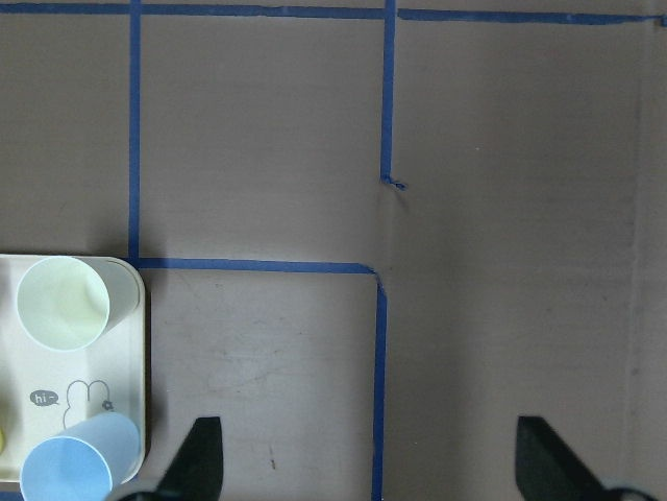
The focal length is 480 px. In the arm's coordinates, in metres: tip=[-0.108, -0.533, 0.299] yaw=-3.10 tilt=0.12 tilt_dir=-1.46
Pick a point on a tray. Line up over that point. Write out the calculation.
Tray: pixel (52, 390)
Spot straight below the gripper: (354, 312)
Error right in the picture ≈ -0.299 m
Error up in the picture ≈ -0.074 m
Picture right, in the arm's axes = (cos(yaw), sin(yaw)) = (cos(-3.10), sin(-3.10)) = (-0.999, -0.042)
Picture up, in the arm's axes = (-sin(yaw), cos(yaw)) = (0.042, -0.999)
Move = error right · picture right + error up · picture up = -0.299 · (-0.999, -0.042) + (-0.074) · (0.042, -0.999) = (0.296, 0.086) m
New position = tip + move = (-0.108, -0.533) + (0.296, 0.086) = (0.188, -0.447) m
Length of the move = √(0.296² + 0.086²) = 0.308 m
Lined up to begin with (within 0.02 m)? 0.308 ≥ 0.02, so no
